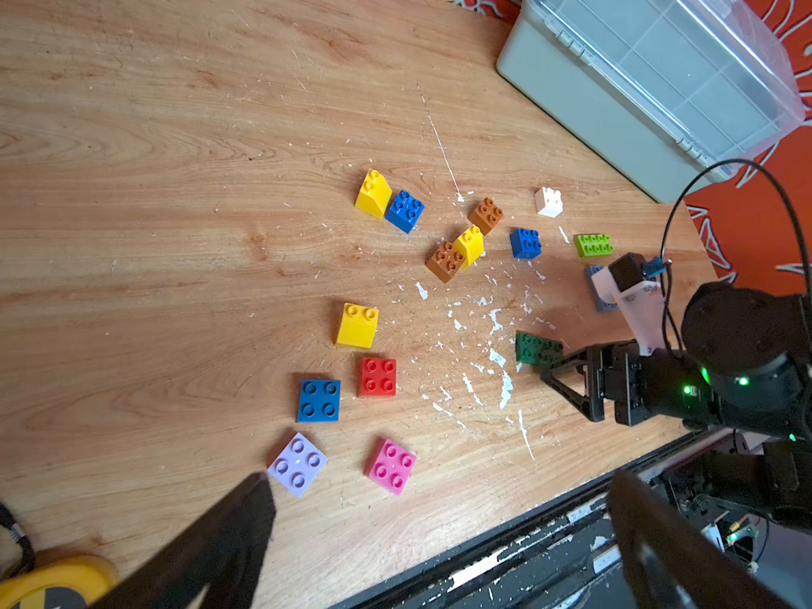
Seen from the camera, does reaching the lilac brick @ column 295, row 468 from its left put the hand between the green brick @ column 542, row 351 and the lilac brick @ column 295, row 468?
no
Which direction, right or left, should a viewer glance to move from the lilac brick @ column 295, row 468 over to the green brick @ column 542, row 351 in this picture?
right
